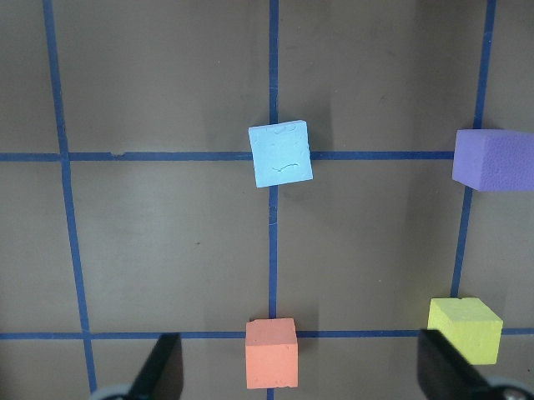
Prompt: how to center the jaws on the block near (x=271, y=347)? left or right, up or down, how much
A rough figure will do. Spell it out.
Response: left by one centimetre, down by fifteen centimetres

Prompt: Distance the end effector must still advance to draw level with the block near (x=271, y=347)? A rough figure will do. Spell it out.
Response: twenty-eight centimetres

